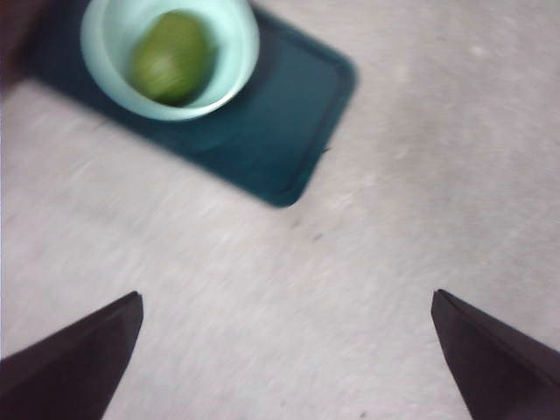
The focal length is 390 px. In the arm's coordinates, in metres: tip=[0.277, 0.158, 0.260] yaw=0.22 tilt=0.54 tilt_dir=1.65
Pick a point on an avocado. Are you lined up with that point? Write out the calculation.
Avocado: at (170, 56)
Going straight down, the gripper lands at: (262, 282)
Error right in the image ≈ -0.079 m
Error up in the image ≈ 0.175 m
Image right, in the arm's axes = (cos(yaw), sin(yaw)) = (cos(0.22), sin(0.22)) = (0.976, 0.218)
Image up, in the arm's axes = (-sin(yaw), cos(yaw)) = (-0.218, 0.976)
Move = error right × image right + error up × image up = -0.079 × (0.976, 0.218) + 0.175 × (-0.218, 0.976) = (-0.115, 0.154) m
New position = tip + move = (0.277, 0.158) + (-0.115, 0.154) = (0.162, 0.312) m
Length of the move = √((-0.115)² + 0.154²) = 0.192 m
Lined up (within 0.02 m)? 0.192 ≥ 0.02, so no
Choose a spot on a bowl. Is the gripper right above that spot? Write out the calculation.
Bowl: at (237, 43)
Going straight down, the gripper lands at: (262, 282)
Error right in the image ≈ -0.028 m
Error up in the image ≈ 0.197 m
Image right, in the arm's axes = (cos(yaw), sin(yaw)) = (cos(0.22), sin(0.22)) = (0.976, 0.218)
Image up, in the arm's axes = (-sin(yaw), cos(yaw)) = (-0.218, 0.976)
Move = error right × image right + error up × image up = -0.028 × (0.976, 0.218) + 0.197 × (-0.218, 0.976) = (-0.070, 0.186) m
New position = tip + move = (0.277, 0.158) + (-0.070, 0.186) = (0.207, 0.344) m
Length of the move = √((-0.070)² + 0.186²) = 0.199 m
Lined up (within 0.02 m)? 0.199 ≥ 0.02, so no
